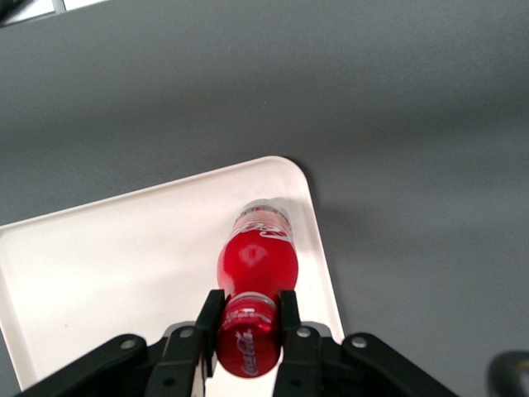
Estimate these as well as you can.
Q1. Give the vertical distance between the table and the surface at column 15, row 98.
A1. about 0.0in

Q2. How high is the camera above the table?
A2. about 12.4in

